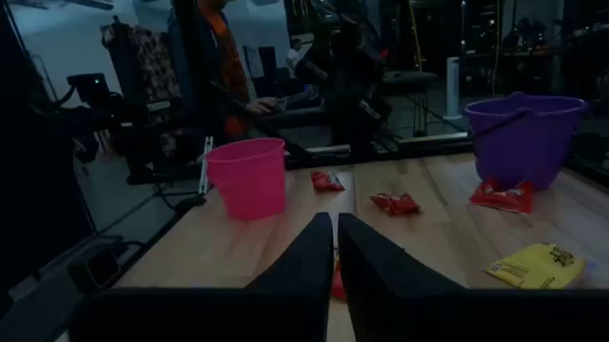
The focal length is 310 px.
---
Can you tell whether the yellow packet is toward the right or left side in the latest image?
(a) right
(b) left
(a) right
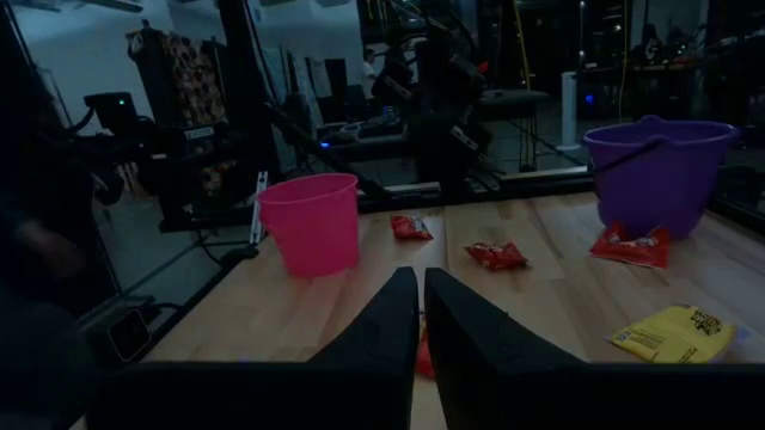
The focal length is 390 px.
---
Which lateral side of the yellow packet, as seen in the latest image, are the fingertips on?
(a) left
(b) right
(a) left
